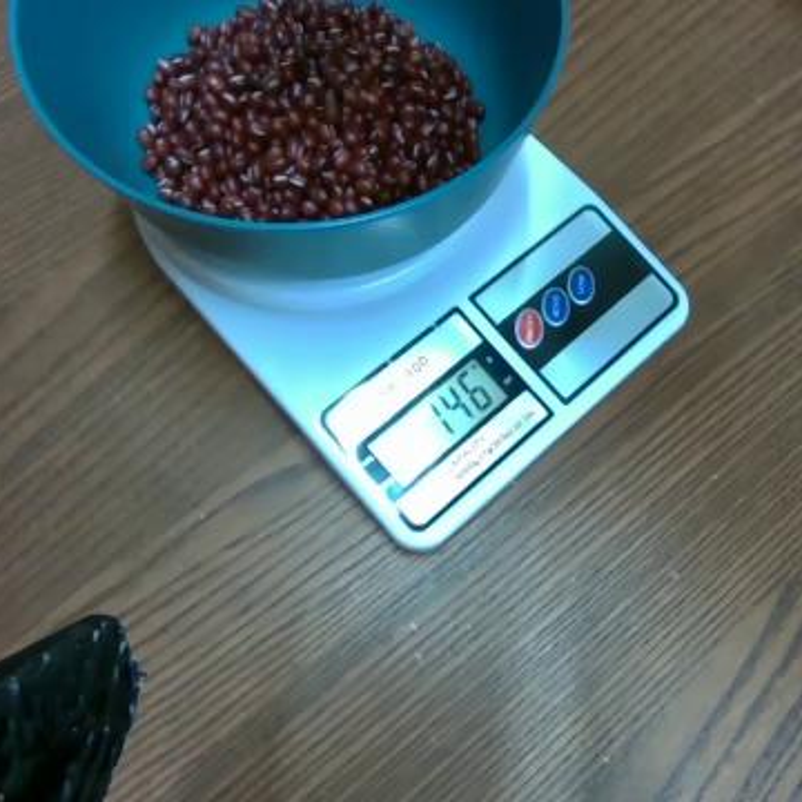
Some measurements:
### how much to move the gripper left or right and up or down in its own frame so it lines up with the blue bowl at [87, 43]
The sideways and vertical offset from the gripper's axis to the blue bowl at [87, 43] is 13.5 centimetres left and 7.5 centimetres up.

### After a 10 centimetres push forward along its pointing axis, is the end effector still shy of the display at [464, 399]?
yep

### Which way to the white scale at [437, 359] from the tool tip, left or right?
For alignment with the white scale at [437, 359], the direction of travel is left.

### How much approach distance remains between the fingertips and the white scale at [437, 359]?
Along the tool axis, the white scale at [437, 359] sits beyond the tool tip by 18.0 centimetres.

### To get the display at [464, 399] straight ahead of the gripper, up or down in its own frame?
In the tool frame, pointing straight at the display at [464, 399] requires the gripper to move down.

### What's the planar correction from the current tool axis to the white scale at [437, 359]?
In the gripper frame, pointing the fingers straight at the white scale at [437, 359] calls for a shift of 1.9 centimetres left and 3.2 centimetres down.

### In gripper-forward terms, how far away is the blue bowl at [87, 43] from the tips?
The blue bowl at [87, 43] lies ahead of the gripper tips, along the gripper axis, by 19.8 centimetres.

